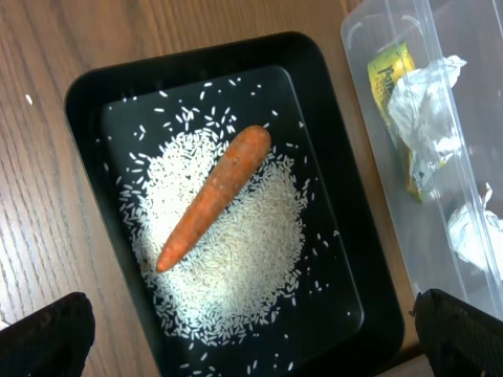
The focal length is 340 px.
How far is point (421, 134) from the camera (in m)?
0.271
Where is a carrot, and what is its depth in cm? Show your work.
Location: (243, 157)
Edges: (164, 271), (263, 127)
Size in pixels = √((263 − 164)² + (271 − 127)²) = 175 px
Physical size ≈ 12.8 cm
Distance = focal length × physical size ÷ size in pixels = 340 × 12.8 ÷ 175 = 24.9 cm
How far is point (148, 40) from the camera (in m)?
0.259
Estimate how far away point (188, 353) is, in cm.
25.7
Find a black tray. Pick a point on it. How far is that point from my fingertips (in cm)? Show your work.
Where the fingertips would meet: pixel (248, 309), depth ≈ 9.5 cm
Black tray: pixel (336, 338), depth ≈ 30.0 cm
Ahead = object depth − fingertip depth = 30.0 − 9.5 = 20.5 cm
Right of the fingertips ≈ 7.6 cm
Down from the fingertips ≈ 9.9 cm
Total distance = √(ahead² + right² + down²) = √(20.5² + 7.6² + 9.9²) = 24.0 cm
